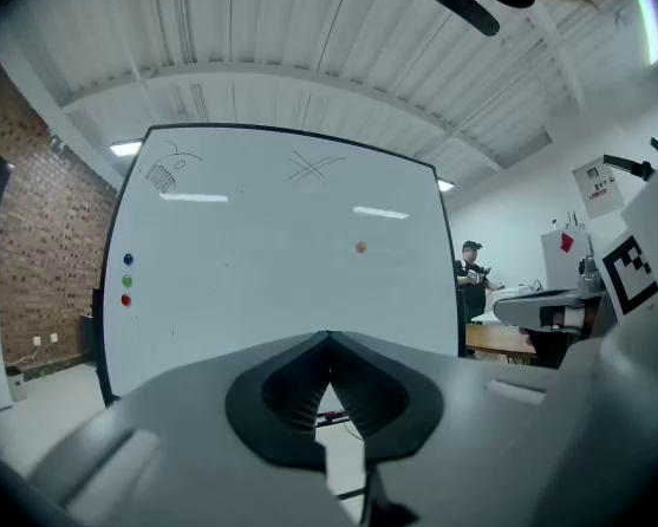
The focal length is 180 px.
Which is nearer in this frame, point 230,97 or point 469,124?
point 230,97

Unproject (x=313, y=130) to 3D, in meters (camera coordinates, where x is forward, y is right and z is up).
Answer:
(1.881, -0.196, 1.662)

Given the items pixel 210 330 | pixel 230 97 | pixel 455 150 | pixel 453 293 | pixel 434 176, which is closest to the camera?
pixel 210 330

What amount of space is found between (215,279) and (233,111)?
2.117m

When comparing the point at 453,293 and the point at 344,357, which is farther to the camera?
the point at 453,293

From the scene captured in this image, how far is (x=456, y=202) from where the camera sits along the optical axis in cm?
335.7

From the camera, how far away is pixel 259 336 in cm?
41.6

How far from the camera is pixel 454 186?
3.061 meters

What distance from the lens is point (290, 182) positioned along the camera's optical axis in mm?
500

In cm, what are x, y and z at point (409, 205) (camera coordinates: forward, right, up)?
(62.4, 30.9, 22.1)

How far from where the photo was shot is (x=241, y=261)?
1.411 feet

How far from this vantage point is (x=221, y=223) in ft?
1.399

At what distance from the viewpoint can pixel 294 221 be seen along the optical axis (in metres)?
0.487

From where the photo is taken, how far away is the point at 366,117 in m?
1.705

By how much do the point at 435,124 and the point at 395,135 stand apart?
0.556 metres

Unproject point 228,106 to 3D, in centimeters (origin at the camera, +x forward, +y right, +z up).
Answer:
(134.0, -108.8, 165.1)

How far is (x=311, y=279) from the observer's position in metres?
0.475

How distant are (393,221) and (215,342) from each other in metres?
0.643

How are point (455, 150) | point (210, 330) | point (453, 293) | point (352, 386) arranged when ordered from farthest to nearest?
1. point (455, 150)
2. point (453, 293)
3. point (210, 330)
4. point (352, 386)

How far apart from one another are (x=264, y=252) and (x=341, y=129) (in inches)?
87.48

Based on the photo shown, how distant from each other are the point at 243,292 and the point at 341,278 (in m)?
0.263

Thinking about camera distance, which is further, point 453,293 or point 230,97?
point 230,97

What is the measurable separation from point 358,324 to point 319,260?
212 mm
